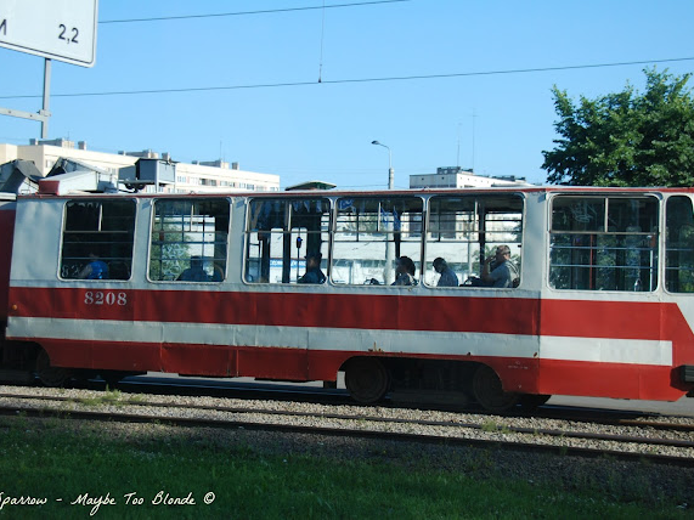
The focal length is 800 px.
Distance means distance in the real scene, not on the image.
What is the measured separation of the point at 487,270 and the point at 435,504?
199 inches

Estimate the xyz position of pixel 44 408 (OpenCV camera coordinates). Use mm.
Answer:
(-3846, 1892, 10146)

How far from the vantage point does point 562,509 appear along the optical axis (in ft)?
20.2

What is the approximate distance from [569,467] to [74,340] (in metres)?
7.75

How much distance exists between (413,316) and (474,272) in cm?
100

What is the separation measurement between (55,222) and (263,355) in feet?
13.0

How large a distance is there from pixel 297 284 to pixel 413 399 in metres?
2.30

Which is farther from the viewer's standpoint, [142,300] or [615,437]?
[142,300]

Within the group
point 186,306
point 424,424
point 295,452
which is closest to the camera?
point 295,452

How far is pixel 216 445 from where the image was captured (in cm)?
827

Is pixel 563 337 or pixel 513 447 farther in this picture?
pixel 563 337

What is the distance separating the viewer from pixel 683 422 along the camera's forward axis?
10589 millimetres

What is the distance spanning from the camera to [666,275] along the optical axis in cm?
1007

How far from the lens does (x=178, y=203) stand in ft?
39.1

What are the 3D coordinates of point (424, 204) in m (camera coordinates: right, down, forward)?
(1.06, -0.76, 10.97)

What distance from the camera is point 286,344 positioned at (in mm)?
11341

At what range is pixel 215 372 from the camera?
11625mm

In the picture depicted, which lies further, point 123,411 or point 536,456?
point 123,411

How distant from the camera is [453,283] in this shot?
10.8 meters

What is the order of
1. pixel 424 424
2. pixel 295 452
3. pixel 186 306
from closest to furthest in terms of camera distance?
pixel 295 452
pixel 424 424
pixel 186 306

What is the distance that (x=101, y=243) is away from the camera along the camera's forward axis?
1226 centimetres

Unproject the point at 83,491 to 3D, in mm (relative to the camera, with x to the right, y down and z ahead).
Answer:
(-2080, 1826, 6302)

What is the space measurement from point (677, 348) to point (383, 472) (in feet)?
15.4
